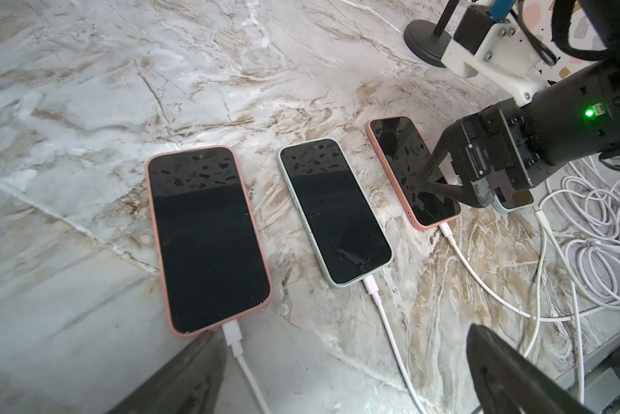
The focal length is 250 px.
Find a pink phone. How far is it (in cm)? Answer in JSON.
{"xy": [398, 143], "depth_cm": 32.0}
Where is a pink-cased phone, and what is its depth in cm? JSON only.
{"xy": [418, 226], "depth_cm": 28.1}
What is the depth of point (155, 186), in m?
0.21
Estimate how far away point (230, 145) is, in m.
0.26
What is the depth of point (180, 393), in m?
0.07
